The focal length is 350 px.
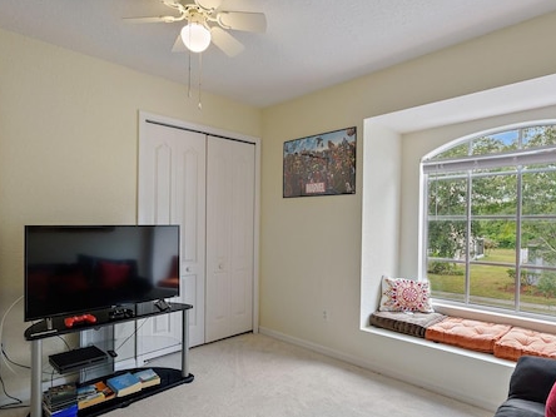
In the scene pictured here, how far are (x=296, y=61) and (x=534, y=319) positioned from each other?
295cm

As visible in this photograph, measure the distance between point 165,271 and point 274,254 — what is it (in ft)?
4.83

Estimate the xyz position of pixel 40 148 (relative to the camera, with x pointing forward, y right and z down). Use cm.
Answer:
(274, -180, -45)

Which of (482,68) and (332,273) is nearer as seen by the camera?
(482,68)

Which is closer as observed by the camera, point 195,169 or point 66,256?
point 66,256

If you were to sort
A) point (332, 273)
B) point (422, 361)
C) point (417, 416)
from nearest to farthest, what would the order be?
point (417, 416) → point (422, 361) → point (332, 273)

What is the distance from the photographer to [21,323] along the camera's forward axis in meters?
2.59

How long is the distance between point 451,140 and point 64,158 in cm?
342

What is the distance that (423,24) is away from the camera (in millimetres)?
2418

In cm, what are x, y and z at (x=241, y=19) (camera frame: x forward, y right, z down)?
(206, -21, -107)

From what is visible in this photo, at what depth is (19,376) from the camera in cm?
256

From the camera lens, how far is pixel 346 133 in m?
3.45

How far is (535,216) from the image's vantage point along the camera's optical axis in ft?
9.95

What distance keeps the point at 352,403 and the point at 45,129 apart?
10.1 ft

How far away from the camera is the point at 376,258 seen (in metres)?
3.47

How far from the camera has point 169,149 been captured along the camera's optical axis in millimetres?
3464

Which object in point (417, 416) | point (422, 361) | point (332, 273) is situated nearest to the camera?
point (417, 416)

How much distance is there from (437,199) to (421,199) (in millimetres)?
157

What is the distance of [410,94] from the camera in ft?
9.77

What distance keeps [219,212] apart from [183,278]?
2.62ft

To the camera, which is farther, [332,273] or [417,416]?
[332,273]

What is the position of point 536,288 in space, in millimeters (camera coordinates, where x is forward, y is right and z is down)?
(3005, 2234, 696)

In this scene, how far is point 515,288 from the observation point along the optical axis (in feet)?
10.2
